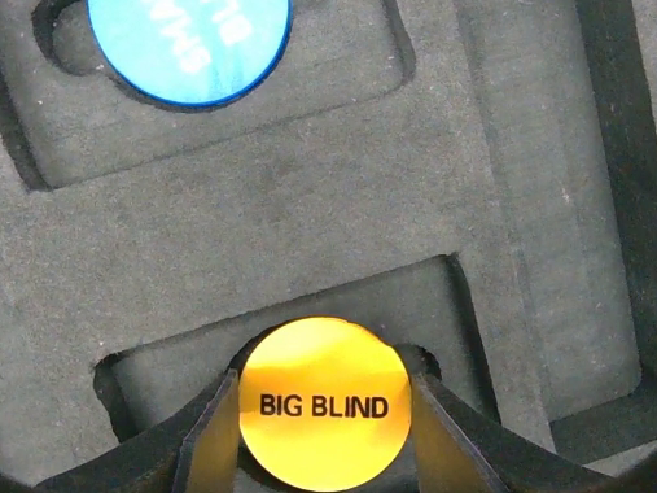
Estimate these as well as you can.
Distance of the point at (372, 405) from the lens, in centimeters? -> 14.0 cm
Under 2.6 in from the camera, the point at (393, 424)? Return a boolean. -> False
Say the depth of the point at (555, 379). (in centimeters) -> 16.8 cm
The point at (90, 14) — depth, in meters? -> 0.136 m
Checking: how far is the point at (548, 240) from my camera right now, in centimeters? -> 16.0 cm
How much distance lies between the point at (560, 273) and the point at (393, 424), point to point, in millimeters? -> 67 mm
